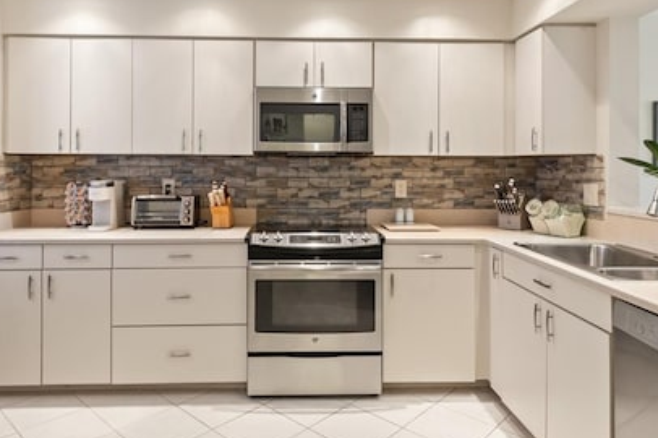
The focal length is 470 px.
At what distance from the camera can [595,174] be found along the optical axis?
9.41 feet

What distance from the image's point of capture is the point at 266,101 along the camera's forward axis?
2999 millimetres

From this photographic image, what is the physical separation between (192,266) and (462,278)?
1.62 meters

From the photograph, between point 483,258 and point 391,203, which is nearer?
point 483,258

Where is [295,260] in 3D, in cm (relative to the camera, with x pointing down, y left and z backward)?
(23, 20, -280)

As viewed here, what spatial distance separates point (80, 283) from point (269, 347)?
1169 millimetres

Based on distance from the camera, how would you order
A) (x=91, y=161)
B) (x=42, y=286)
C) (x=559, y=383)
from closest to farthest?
(x=559, y=383), (x=42, y=286), (x=91, y=161)

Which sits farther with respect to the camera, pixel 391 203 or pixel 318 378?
pixel 391 203

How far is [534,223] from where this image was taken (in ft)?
10.2

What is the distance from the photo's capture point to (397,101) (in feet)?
10.2

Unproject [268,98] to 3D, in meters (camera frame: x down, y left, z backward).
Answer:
(-0.80, 0.40, -2.99)

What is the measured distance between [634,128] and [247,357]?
2623 millimetres

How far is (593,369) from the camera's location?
1.90 metres

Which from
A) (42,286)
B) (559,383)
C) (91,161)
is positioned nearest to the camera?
(559,383)

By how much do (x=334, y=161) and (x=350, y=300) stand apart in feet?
3.55

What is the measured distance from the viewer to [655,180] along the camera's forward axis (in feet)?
9.41

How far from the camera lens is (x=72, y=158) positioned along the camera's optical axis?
10.8 feet

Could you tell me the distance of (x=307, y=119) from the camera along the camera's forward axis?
3.02m

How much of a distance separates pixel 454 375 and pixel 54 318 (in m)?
2.38

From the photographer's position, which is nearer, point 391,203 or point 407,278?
point 407,278

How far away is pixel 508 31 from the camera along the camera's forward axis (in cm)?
308

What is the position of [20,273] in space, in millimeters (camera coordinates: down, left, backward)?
(307, 1789, -2694)

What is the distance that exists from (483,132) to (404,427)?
1892 mm
